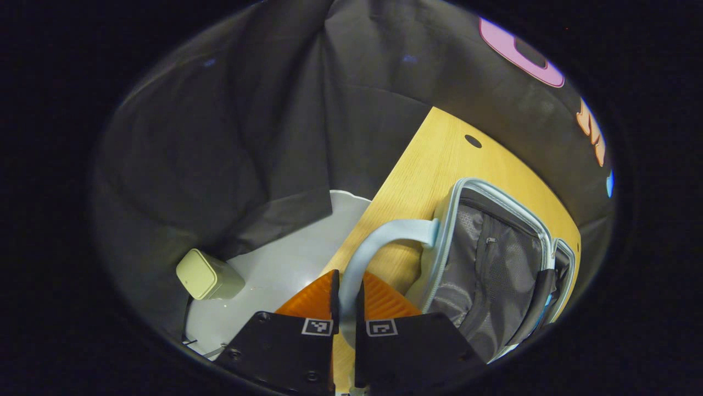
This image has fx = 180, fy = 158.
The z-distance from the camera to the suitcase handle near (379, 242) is 14.2 cm.
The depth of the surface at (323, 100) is 48.4 cm.
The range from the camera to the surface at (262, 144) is 46.1 cm.
